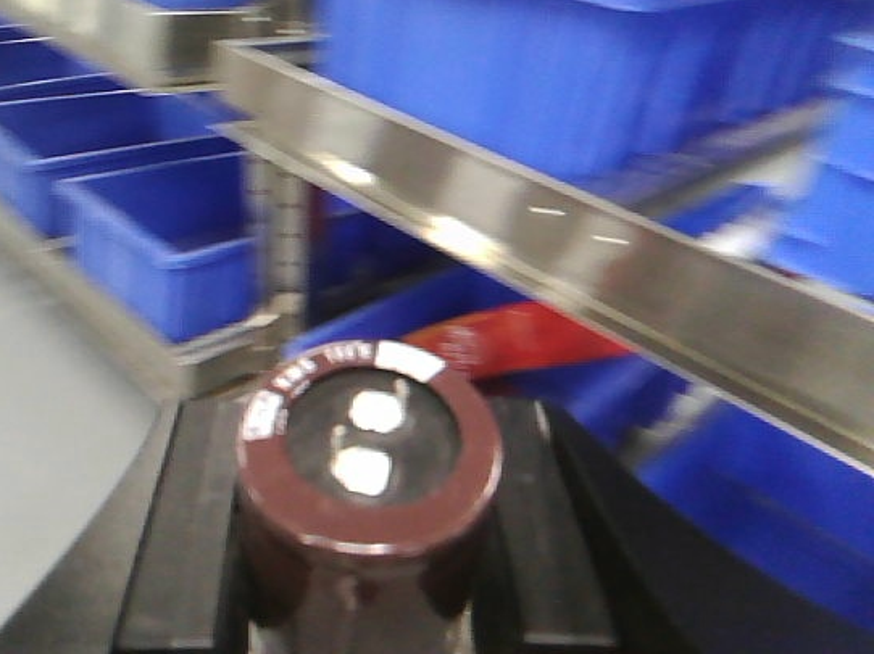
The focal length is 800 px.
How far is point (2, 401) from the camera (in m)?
1.610
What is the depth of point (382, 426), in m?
0.100
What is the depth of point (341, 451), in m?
0.096
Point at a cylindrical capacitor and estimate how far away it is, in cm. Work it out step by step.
Position in the image: (370, 445)
Edges: (241, 497), (491, 497)
Size in the image = 491 - 241 = 250 px
Physical size ≈ 2.8 cm
Distance from the camera = focal length * physical size / size in the image = 800 * 2.8 / 250 = 9.0 cm
